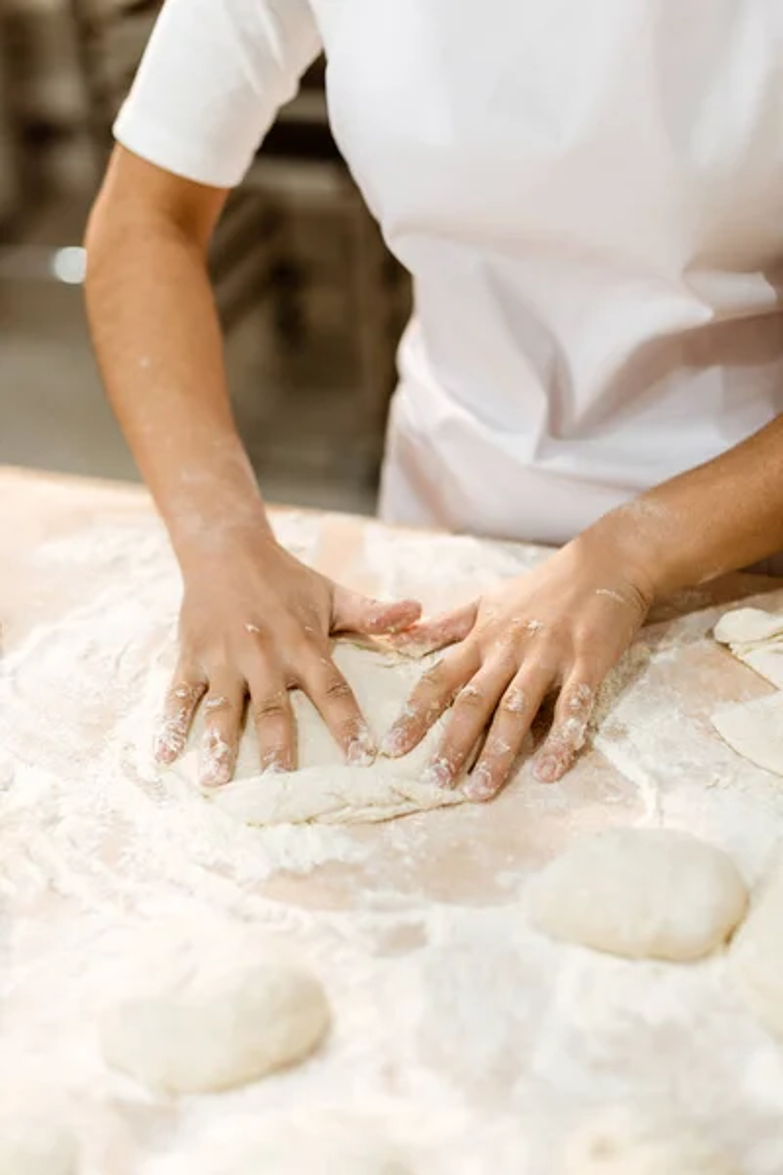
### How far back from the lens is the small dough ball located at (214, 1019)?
Around 112.2 cm

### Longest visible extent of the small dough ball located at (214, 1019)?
Around 13.0 cm

